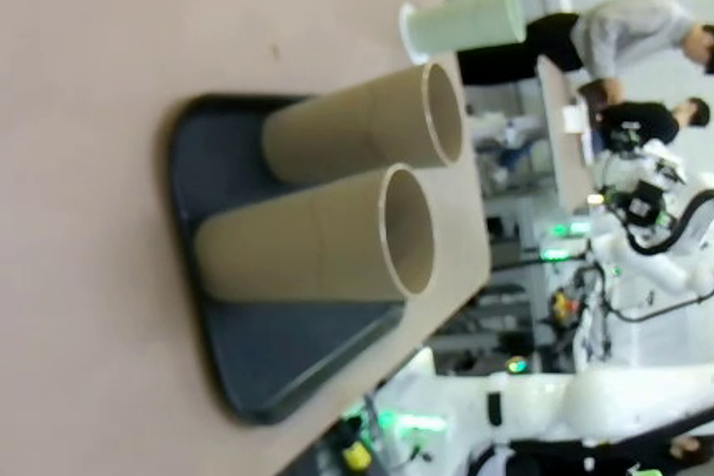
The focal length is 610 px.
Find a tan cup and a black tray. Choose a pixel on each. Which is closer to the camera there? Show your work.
Tan cup: pixel (403, 115), depth ≈ 43.5 cm
Black tray: pixel (273, 352), depth ≈ 49.5 cm
Depths: 43.5 < 49.5
Closer to the camera: tan cup
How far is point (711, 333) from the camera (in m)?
4.353
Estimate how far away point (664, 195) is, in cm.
111.1
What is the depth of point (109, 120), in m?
0.353
